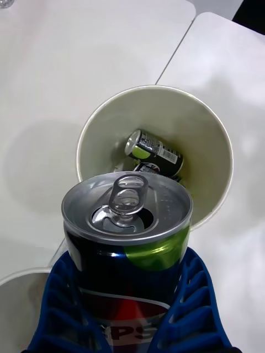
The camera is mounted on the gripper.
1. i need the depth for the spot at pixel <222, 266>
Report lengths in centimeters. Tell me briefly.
The estimated depth of the spot at pixel <222, 266> from the camera is 46.9 cm.
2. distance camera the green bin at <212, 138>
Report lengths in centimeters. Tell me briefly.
Seen from the camera, the green bin at <212, 138> lies at a depth of 33.1 cm.
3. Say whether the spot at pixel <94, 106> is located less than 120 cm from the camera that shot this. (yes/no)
yes
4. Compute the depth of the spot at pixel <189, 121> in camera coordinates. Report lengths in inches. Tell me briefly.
The spot at pixel <189, 121> appears at a camera distance of 14.0 in.
